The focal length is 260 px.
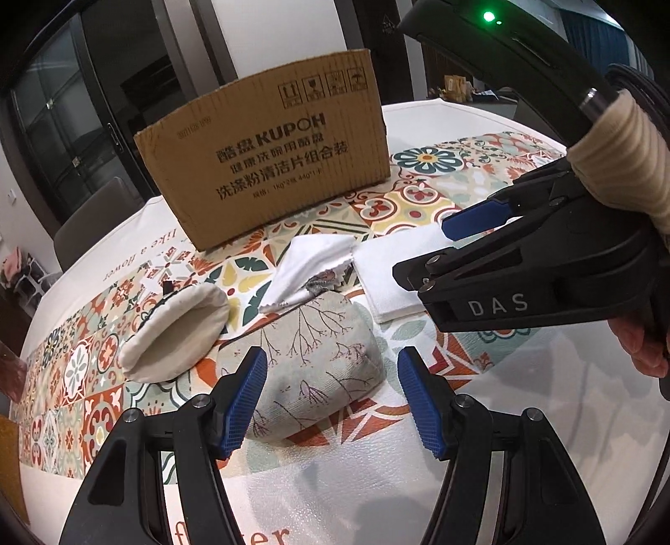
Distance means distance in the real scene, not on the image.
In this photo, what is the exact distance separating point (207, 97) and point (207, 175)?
0.247 ft

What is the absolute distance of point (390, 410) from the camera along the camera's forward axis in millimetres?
129

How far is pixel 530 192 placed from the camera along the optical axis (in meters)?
0.10

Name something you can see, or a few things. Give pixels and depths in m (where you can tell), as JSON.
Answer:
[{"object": "white cloth", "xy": [310, 268], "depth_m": 0.190}, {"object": "cream mitt", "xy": [176, 336], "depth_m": 0.167}, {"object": "counter", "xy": [607, 405]}, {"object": "grey pouch", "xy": [310, 361], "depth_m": 0.138}, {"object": "box", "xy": [268, 167], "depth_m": 0.221}]

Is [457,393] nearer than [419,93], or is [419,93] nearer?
[457,393]

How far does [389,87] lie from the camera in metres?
2.46

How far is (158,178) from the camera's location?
0.18 m

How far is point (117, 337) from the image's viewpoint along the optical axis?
0.711ft

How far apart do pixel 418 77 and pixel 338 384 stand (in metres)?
2.94

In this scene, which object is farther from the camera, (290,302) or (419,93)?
(419,93)

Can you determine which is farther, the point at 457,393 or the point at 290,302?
the point at 290,302

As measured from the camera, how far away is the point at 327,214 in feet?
0.85

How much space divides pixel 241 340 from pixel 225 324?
0.04 metres

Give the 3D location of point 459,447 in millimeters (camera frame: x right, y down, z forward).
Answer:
(36, 46, 56)

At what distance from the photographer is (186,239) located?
12.01 inches

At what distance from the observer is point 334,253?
0.20 metres

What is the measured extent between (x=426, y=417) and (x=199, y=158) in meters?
0.25

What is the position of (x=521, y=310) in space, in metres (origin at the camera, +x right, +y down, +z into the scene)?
(0.054, 0.007, 0.059)
